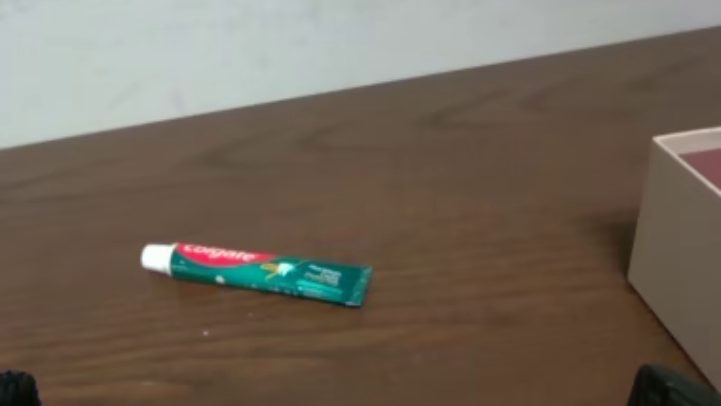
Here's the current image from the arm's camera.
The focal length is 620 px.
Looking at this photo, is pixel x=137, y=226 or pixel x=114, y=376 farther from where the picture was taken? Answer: Pixel x=137, y=226
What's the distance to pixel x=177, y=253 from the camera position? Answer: 385 mm
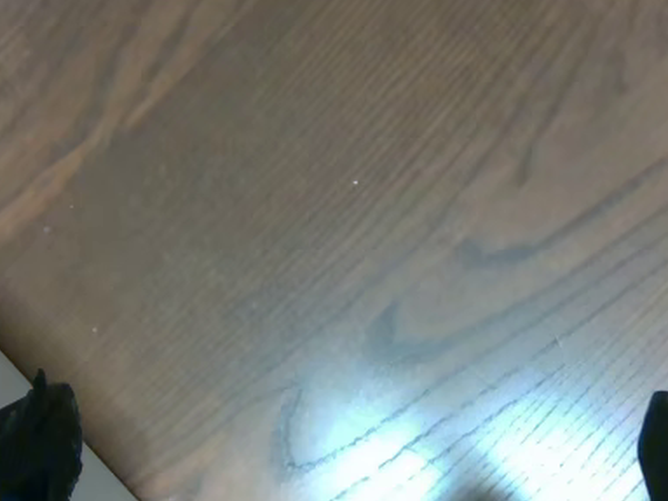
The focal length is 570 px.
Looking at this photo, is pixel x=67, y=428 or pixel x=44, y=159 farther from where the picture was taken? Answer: Pixel x=44, y=159
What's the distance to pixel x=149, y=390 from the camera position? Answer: 355 mm
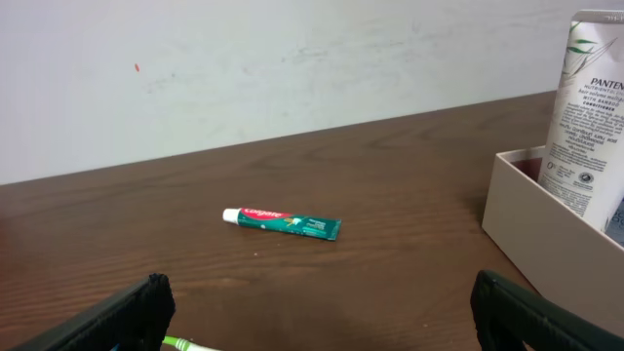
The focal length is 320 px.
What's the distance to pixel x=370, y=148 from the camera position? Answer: 537 mm
